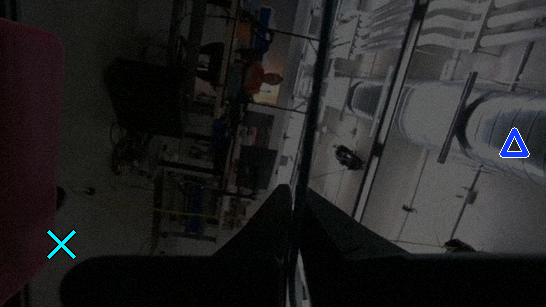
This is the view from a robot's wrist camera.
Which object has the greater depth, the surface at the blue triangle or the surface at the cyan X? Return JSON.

{"value": "surface at the cyan X"}

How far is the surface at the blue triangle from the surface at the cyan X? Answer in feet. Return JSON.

{"value_ft": 9.8}

